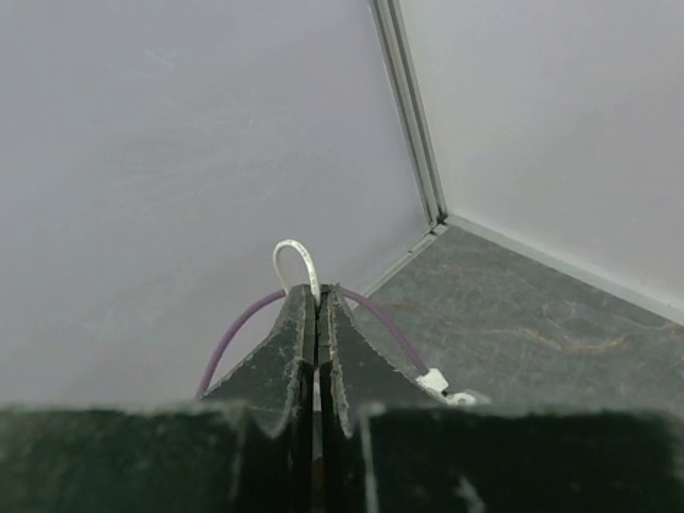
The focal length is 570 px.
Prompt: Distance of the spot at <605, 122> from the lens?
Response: ~66.4 cm.

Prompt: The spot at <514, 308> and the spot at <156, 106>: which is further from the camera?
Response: The spot at <514, 308>.

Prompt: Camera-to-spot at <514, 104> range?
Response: ~75.4 cm.

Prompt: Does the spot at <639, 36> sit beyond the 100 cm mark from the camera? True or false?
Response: False.

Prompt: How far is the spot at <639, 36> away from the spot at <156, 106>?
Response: ~53.9 cm.

